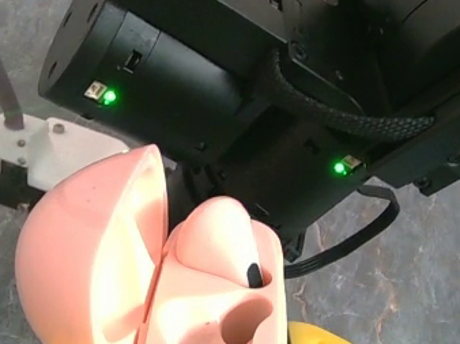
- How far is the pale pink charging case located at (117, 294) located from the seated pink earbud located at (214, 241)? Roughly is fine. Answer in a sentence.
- The 3D distance between the pale pink charging case located at (117, 294) and the seated pink earbud located at (214, 241) comes to 20 millimetres.
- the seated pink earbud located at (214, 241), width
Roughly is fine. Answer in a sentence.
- The seated pink earbud located at (214, 241) is approximately 13 millimetres in width.
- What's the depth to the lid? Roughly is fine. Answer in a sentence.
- In camera coordinates, the lid has a depth of 67 millimetres.
